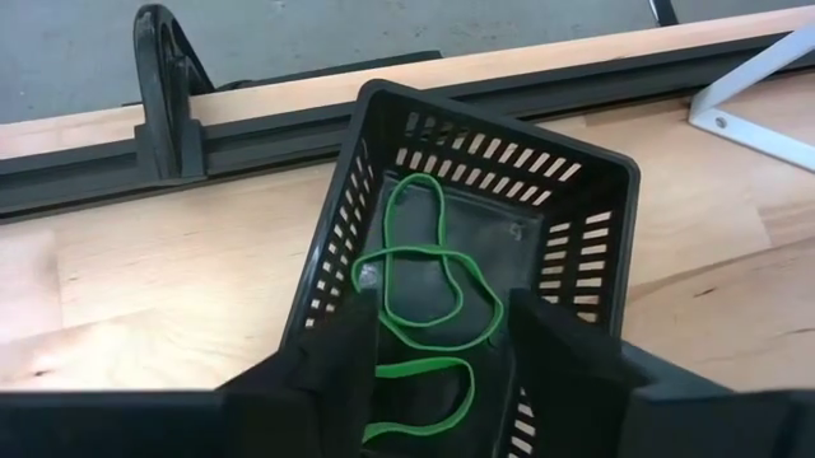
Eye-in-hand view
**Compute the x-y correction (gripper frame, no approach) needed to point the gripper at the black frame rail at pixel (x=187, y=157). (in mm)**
left by 101 mm, then up by 27 mm

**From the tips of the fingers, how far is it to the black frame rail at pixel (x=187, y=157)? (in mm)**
126 mm

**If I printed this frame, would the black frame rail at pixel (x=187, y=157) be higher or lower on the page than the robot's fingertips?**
higher

